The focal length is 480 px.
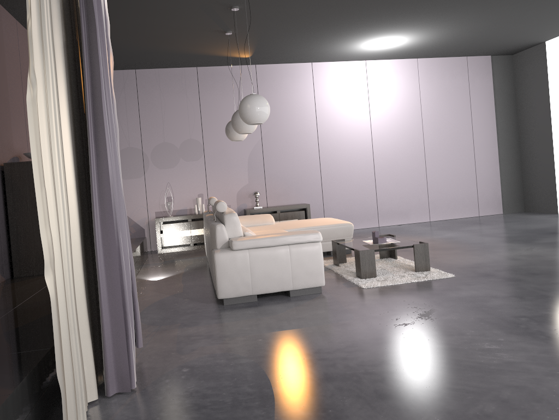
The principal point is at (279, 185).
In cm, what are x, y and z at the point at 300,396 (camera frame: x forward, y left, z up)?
(225, -10, -98)

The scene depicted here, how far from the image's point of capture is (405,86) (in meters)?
8.82

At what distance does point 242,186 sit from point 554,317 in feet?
19.0

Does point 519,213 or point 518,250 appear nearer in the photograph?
point 518,250

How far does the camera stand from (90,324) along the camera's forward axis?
248cm

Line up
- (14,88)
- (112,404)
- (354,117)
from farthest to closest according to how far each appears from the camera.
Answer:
1. (354,117)
2. (14,88)
3. (112,404)

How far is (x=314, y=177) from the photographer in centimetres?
850

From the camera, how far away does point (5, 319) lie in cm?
296

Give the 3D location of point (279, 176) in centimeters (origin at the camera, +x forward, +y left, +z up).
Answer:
(839, 0, 16)

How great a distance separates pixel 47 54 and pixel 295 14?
4274mm

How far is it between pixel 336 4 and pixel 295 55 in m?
2.27

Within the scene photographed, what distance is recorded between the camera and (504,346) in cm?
265

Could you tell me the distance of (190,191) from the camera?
8114 mm

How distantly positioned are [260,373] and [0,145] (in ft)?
11.5

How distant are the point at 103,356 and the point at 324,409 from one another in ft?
3.62

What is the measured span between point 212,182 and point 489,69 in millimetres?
5607

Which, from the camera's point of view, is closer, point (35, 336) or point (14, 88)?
point (35, 336)

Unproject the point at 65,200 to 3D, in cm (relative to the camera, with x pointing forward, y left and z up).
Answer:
(213, 95, -7)

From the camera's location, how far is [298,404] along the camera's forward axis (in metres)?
2.17

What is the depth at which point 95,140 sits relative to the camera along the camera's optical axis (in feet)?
7.81

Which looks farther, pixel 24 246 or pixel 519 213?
pixel 519 213

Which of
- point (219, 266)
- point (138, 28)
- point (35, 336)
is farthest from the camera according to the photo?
point (138, 28)

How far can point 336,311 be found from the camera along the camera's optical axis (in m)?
3.59
